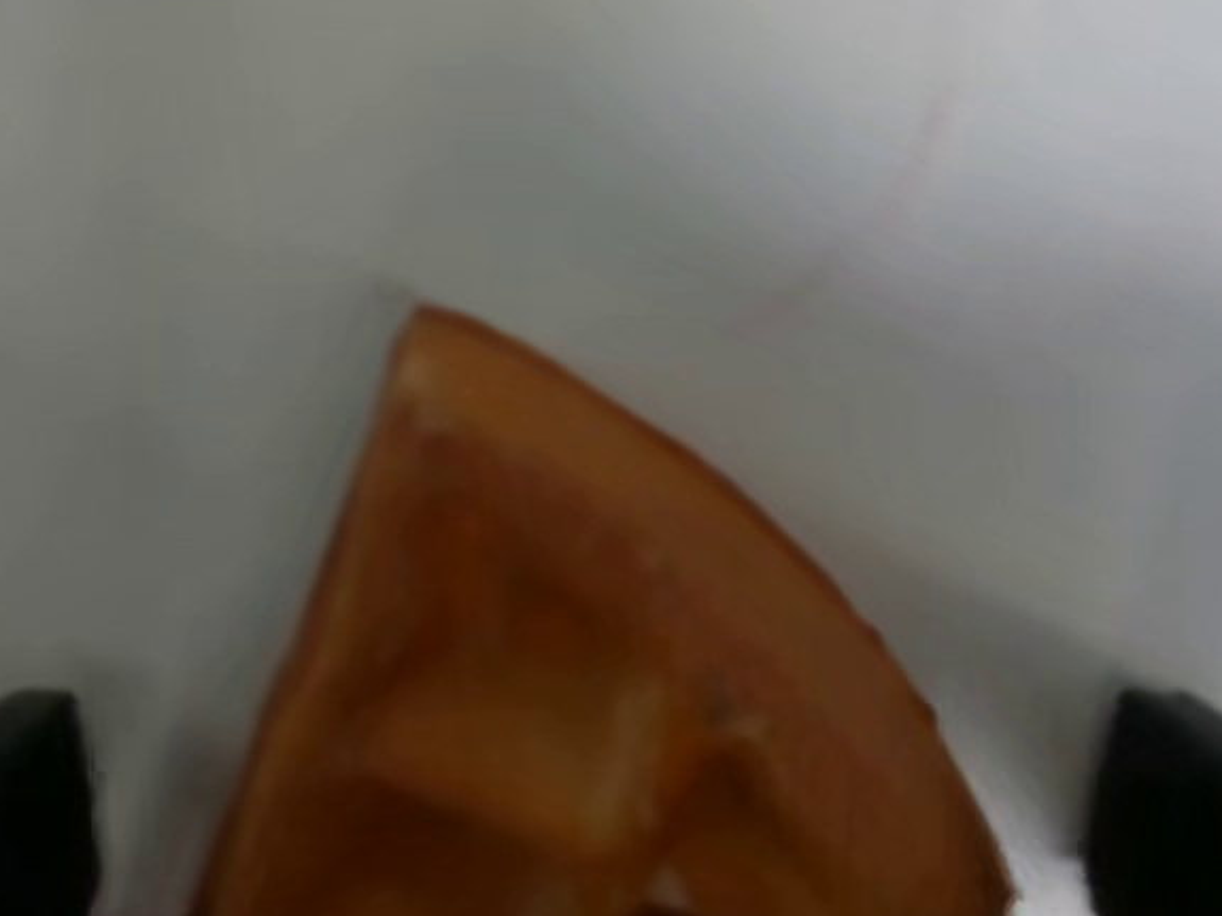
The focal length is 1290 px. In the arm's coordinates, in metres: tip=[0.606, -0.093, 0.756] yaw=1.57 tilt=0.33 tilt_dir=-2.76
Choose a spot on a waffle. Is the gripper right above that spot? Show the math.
Waffle: pixel (589, 742)
Spot straight below the gripper: (598, 789)
Gap right in the image ≈ 0.001 m
Gap up in the image ≈ 0.011 m
Image right, in the arm's axes = (cos(yaw), sin(yaw)) = (cos(1.57), sin(1.57)) = (0.001, 1.000)
Image up, in the arm's axes = (-sin(yaw), cos(yaw)) = (-1.000, 0.001)
Move = gap right × image right + gap up × image up = 0.001 × (0.001, 1.000) + 0.011 × (-1.000, 0.001) = (-0.011, 0.001) m
Goal = tip + move = (0.606, -0.093) + (-0.011, 0.001) = (0.595, -0.092) m
Length of the move = √((-0.011)² + 0.001²) = 0.011 m
Lined up (within 0.02 m)? 0.011 < 0.02, so yes
